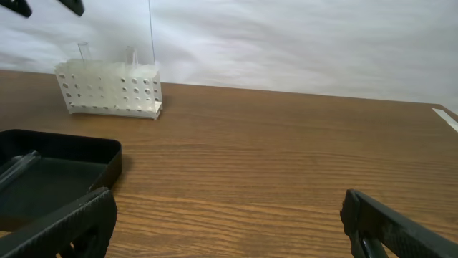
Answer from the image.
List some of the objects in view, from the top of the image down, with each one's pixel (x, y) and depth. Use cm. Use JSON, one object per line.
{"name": "clear glass test tube", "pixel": [84, 49], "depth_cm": 58.1}
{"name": "white test tube rack", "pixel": [129, 88], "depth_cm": 43.9}
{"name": "black plastic tray", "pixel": [68, 168], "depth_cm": 33.9}

